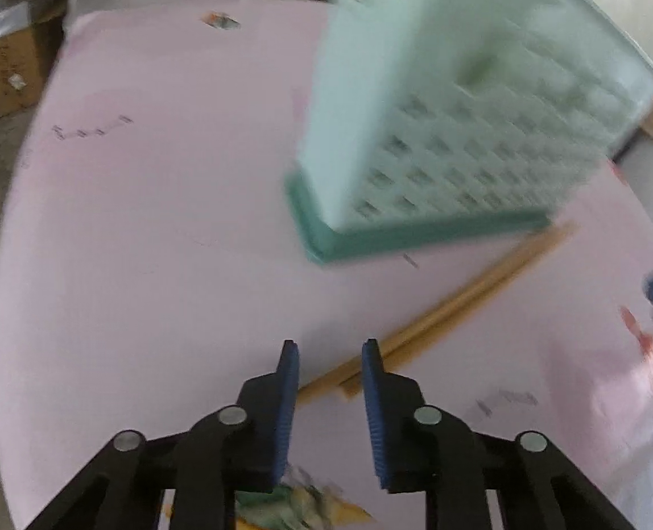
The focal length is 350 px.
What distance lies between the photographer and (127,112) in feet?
0.658

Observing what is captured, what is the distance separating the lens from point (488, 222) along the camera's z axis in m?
0.199

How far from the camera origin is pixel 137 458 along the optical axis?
62 mm

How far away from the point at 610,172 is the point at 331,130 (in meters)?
0.482

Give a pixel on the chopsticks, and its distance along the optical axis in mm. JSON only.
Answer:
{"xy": [461, 296], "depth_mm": 181}

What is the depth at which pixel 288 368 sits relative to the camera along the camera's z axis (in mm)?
103

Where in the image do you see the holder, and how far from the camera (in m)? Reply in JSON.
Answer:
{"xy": [443, 132], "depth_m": 0.120}

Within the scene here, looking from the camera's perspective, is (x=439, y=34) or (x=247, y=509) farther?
(x=247, y=509)

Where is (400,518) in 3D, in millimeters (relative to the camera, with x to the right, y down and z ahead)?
(30, 105, 114)

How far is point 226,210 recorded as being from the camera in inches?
6.88

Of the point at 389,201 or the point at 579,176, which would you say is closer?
the point at 389,201

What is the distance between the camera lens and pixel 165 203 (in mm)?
168

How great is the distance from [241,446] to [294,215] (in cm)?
13.1

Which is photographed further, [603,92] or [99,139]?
[99,139]

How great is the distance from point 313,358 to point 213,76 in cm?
23.1

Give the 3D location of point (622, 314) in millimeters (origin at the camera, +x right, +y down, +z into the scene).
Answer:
(254, 42, 218)

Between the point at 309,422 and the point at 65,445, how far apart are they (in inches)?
4.10

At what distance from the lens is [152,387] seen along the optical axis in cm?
12.1

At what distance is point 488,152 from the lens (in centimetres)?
13.8
